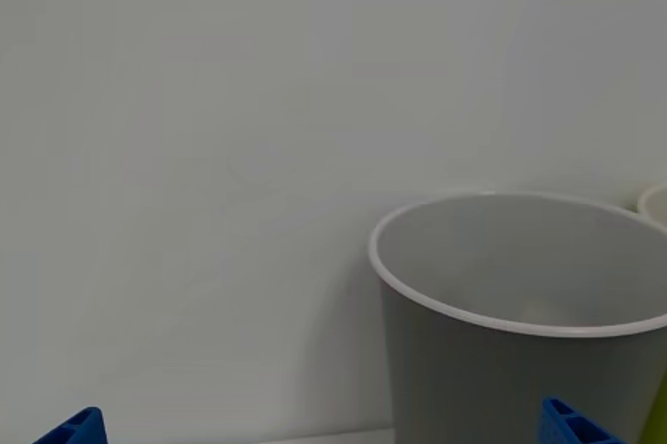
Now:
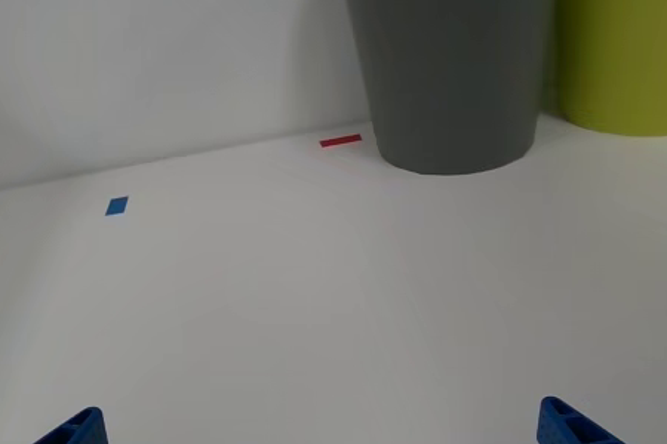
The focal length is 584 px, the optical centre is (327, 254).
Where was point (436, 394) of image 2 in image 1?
out of view
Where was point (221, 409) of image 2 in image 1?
out of view
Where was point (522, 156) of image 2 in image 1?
out of view
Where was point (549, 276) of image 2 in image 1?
out of view
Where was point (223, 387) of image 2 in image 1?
out of view
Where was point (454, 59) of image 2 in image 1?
out of view
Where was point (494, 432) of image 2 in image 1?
out of view
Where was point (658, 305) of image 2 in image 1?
out of view
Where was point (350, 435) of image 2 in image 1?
out of view
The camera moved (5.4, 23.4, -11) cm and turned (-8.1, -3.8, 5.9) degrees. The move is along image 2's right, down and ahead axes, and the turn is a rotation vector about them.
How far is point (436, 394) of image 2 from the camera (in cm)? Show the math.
Match in image 1: out of view, so can't triangulate
Depth ≈ 32.1 cm
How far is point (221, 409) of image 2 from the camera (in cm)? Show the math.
Match in image 1: out of view, so can't triangulate
Depth ≈ 33.4 cm
